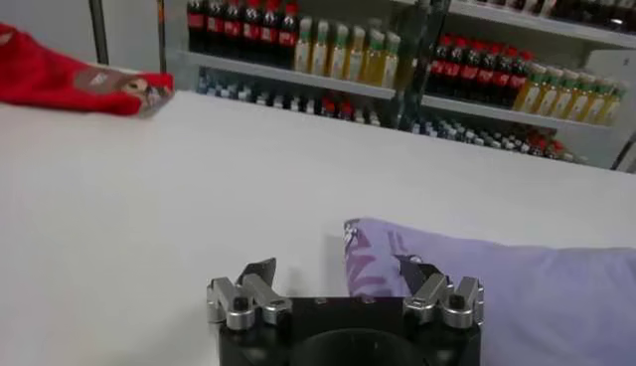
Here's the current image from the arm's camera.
The photo places pixel (414, 248) at a depth of 0.288 meters.
The depth at pixel (199, 184) is 0.345 meters.
From where the picture was taken, pixel (495, 233) is about 0.363 meters away.
Measured from the camera, pixel (32, 273) is 0.217 meters away.
The real-world distance between pixel (257, 38) and pixel (414, 248) is approximately 1.221 meters.
Of pixel (21, 176) and pixel (257, 38), the lower depth value goes to pixel (21, 176).
